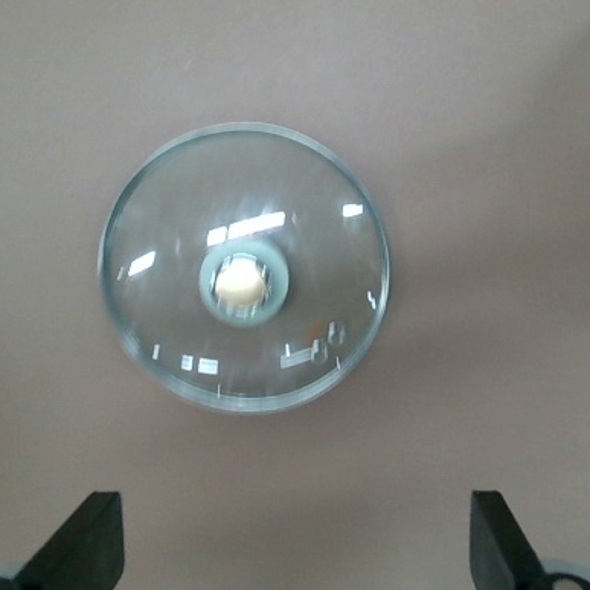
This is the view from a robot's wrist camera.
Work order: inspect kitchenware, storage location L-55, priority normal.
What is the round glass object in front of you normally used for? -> Covering a pot or pan
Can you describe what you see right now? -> A round, clear glass lid with a pale knob in the middle sits on a plain greyish-brown surface, with two dark gripper fingers at the bottom of the view.
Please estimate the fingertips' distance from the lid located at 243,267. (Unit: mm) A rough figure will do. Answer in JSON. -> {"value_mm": 314}
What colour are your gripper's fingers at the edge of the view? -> Black
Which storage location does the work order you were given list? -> L-55
